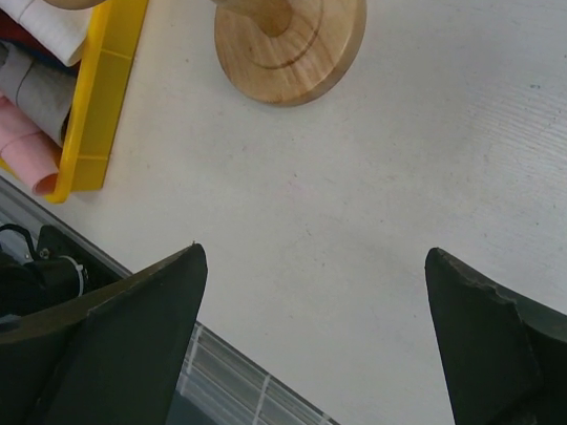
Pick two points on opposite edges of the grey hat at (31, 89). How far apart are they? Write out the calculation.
Physical size ≈ 5.4 cm
Edge pixels: (17, 106), (50, 68)
Size in pixels = sqrt((50 - 17)^2 + (106 - 68)^2) = 50 px
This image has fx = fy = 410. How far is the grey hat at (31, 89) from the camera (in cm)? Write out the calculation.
Depth = focal length * physical size / size in pixels = 410 * 5.4 / 50 = 44.3 cm
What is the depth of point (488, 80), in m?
0.317
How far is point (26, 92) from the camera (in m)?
0.424
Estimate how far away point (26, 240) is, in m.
0.598
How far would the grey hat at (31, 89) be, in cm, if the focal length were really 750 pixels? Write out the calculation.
Depth = focal length * physical size / size in pixels = 750 * 5.4 / 50 = 81.0 cm
